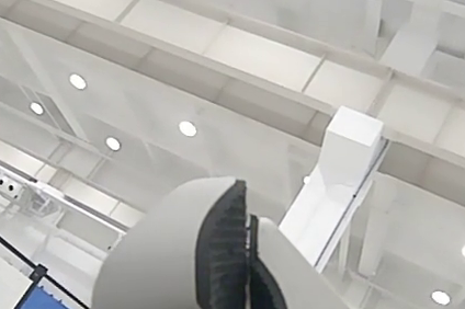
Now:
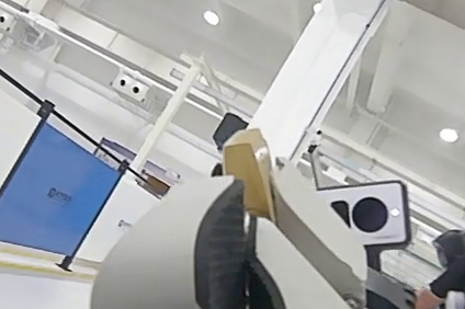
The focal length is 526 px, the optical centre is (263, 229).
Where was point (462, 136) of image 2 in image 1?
[454, 298]
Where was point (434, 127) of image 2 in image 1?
[426, 290]
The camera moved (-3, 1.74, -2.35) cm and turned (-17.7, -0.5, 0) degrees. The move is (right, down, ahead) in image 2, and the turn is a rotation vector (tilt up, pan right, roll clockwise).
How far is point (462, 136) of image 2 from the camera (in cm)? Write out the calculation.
Same point in image 1: (454, 298)
Lens distortion: small
With the camera's turn undone = (454, 298) rotated by (17.7, 0.5, 0) degrees = (461, 134)
Shift in y = 134 - 136 = -2 px, too small to triangulate
Depth by eye ≈ 687.7 cm
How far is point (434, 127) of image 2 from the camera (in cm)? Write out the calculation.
Same point in image 1: (426, 290)
Lens distortion: small
With the camera's turn undone = (426, 290) rotated by (17.7, 0.5, 0) degrees = (433, 126)
Shift in x = 433 - 434 = -1 px, too small to triangulate
Depth by eye ≈ 695.9 cm
